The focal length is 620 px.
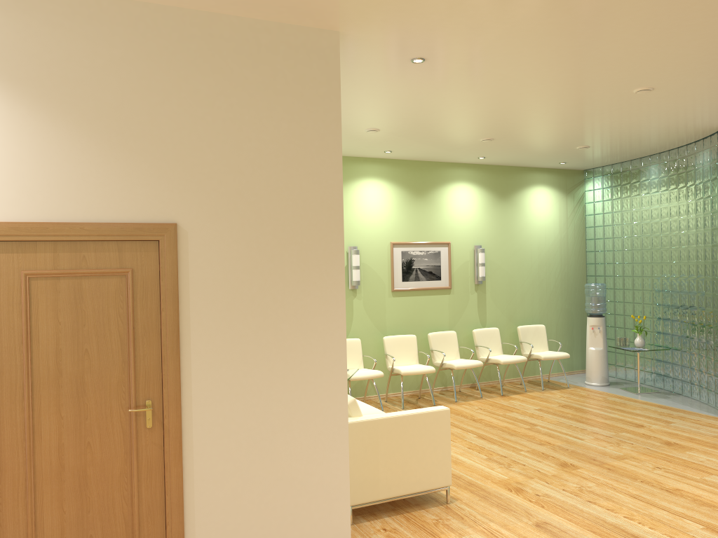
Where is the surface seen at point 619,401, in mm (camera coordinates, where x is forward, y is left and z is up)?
(8167, -3421, -1736)

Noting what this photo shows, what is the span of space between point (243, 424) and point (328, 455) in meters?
0.60

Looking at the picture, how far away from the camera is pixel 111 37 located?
338 cm

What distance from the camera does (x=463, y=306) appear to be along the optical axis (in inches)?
364

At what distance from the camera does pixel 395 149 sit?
8.05 meters

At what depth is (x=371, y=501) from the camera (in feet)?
14.8

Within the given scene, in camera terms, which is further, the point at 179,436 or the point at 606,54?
the point at 606,54

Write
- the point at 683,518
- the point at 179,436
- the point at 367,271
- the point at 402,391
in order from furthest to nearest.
the point at 367,271, the point at 402,391, the point at 683,518, the point at 179,436

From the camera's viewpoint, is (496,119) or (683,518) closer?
(683,518)

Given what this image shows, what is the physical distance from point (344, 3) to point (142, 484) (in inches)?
115

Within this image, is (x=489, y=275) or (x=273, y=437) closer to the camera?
(x=273, y=437)

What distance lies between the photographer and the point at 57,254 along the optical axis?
3.27 metres

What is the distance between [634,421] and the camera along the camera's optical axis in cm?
712

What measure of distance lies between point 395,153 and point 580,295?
4.17 metres

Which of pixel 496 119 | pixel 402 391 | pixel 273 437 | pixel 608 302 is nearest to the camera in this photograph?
pixel 273 437

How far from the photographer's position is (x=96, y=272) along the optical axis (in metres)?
3.34

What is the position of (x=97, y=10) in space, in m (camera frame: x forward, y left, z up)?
(3.35, 1.41, 1.40)

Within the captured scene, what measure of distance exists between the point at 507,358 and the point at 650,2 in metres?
5.89

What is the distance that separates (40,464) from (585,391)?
7457 mm

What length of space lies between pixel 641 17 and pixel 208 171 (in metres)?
2.80

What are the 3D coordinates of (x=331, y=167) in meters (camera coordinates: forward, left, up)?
(3.92, 0.17, 0.64)

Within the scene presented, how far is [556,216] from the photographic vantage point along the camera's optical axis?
32.9 ft

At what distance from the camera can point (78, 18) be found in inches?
130
